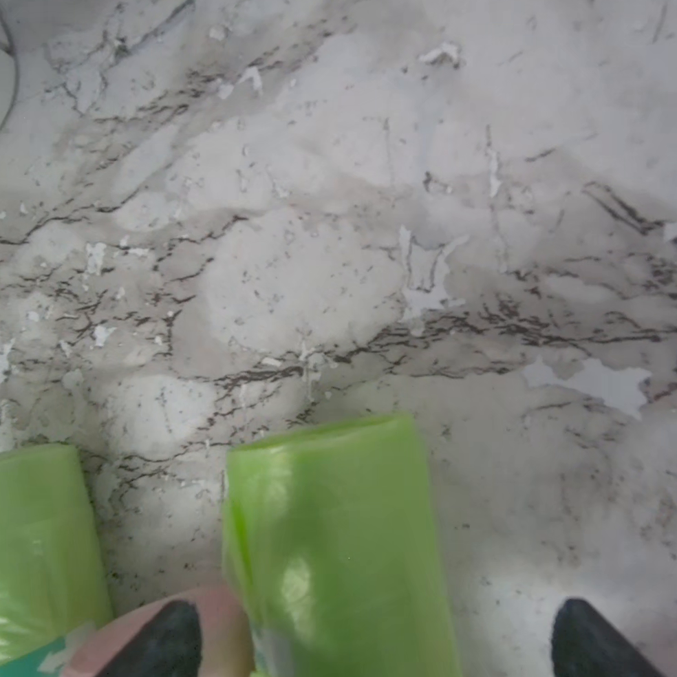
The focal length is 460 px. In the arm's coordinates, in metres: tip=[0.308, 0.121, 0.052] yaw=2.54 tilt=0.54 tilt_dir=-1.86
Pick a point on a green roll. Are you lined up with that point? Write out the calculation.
Green roll: at (341, 601)
Going straight down, the gripper lands at: (370, 618)
Error right in the image ≈ -0.006 m
Error up in the image ≈ 0.003 m
Image right, in the arm's axes = (cos(yaw), sin(yaw)) = (cos(2.54), sin(2.54)) = (-0.824, 0.566)
Image up, in the arm's axes = (-sin(yaw), cos(yaw)) = (-0.566, -0.824)
Move = error right * image right + error up * image up = -0.006 * (-0.824, 0.566) + 0.003 * (-0.566, -0.824) = (0.003, -0.006) m
Goal = tip + move = (0.308, 0.121) + (0.003, -0.006) = (0.311, 0.115) m
Length of the move = sqrt(0.003^2 + (-0.006)^2) = 0.007 m
Lined up (within 0.02 m)? 0.007 < 0.02, so yes
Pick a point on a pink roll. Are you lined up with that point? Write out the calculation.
Pink roll: at (215, 673)
Going straight down, the gripper lands at: (370, 618)
Error right in the image ≈ -0.043 m
Error up in the image ≈ -0.022 m
Image right, in the arm's axes = (cos(yaw), sin(yaw)) = (cos(2.54), sin(2.54)) = (-0.824, 0.566)
Image up, in the arm's axes = (-sin(yaw), cos(yaw)) = (-0.566, -0.824)
Move = error right * image right + error up * image up = -0.043 * (-0.824, 0.566) + (-0.022) * (-0.566, -0.824) = (0.048, -0.006) m
Goal = tip + move = (0.308, 0.121) + (0.048, -0.006) = (0.356, 0.115) m
Length of the move = sqrt(0.048^2 + (-0.006)^2) = 0.048 m
Lined up (within 0.02 m)? 0.048 >= 0.02, so no
